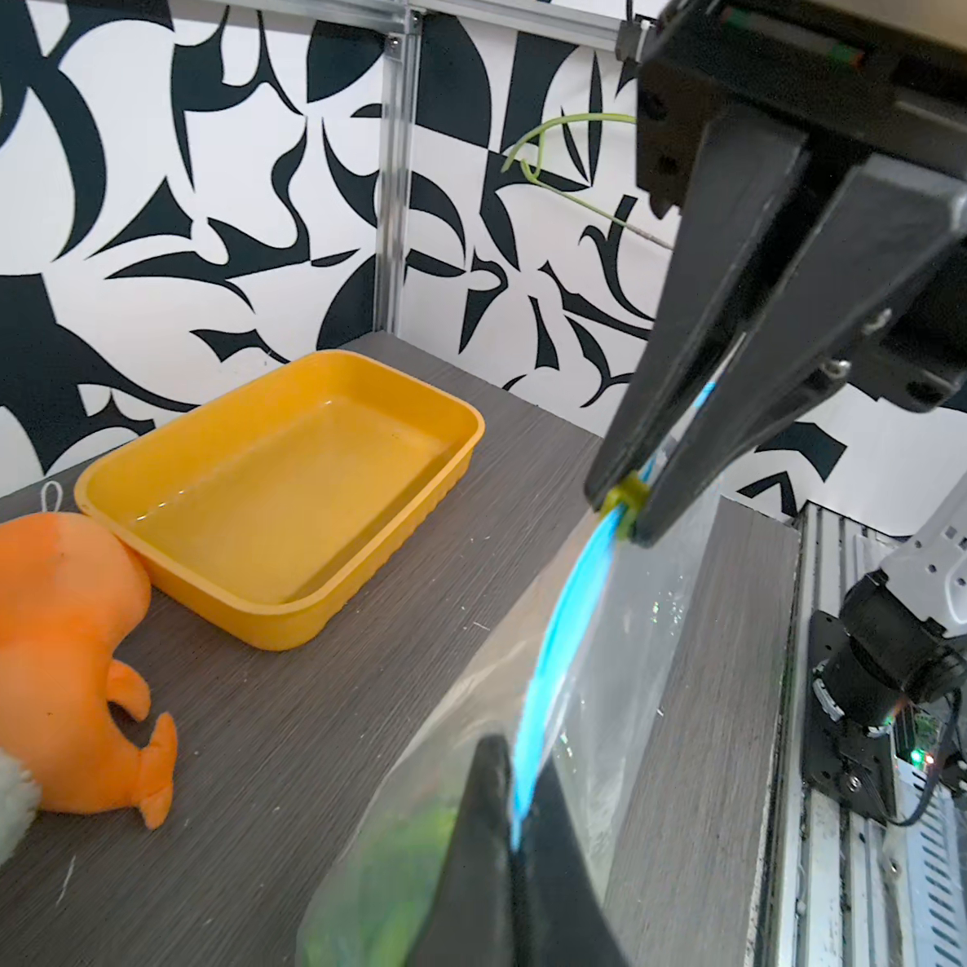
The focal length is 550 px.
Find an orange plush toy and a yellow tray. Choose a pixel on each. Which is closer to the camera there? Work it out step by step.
Orange plush toy: pixel (59, 585), depth ≈ 35.7 cm
Yellow tray: pixel (267, 500), depth ≈ 56.7 cm
Depths: 35.7 < 56.7
Answer: orange plush toy
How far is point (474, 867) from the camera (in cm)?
6.6
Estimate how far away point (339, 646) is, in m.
0.462
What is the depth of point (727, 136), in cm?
11.0
